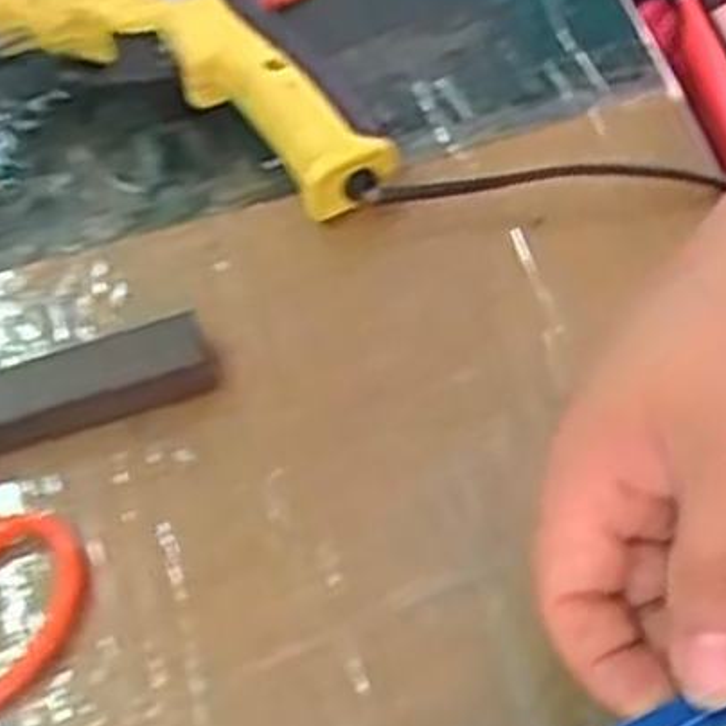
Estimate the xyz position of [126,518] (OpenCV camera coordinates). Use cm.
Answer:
(-6.6, 4.4, 41.8)

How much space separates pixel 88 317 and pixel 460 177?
0.124m

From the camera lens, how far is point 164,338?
0.444m

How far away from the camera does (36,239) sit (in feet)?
1.599

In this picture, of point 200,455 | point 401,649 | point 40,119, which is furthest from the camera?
point 40,119

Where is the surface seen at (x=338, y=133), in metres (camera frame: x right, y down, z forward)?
(-0.007, -0.073, 0.466)

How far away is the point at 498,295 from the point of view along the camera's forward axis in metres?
0.444

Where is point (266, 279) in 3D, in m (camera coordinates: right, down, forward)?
(-0.029, -0.026, 0.458)

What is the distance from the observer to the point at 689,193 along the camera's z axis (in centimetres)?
45.0

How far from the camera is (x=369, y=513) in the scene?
0.409m

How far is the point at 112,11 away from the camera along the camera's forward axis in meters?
0.488

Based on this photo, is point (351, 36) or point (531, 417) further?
point (351, 36)

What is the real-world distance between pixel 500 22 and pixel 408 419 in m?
0.167

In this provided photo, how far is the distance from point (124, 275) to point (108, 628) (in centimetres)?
11.9

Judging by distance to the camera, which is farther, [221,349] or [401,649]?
[221,349]

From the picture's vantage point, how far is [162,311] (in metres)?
0.454

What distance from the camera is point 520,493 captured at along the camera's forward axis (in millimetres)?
403

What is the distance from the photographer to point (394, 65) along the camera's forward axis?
50.9 centimetres

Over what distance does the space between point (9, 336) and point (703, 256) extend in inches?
8.96

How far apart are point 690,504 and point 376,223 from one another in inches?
7.20

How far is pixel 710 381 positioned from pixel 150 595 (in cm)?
17.3

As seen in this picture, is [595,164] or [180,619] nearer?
[180,619]

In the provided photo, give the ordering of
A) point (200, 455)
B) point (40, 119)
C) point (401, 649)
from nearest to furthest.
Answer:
point (401, 649), point (200, 455), point (40, 119)
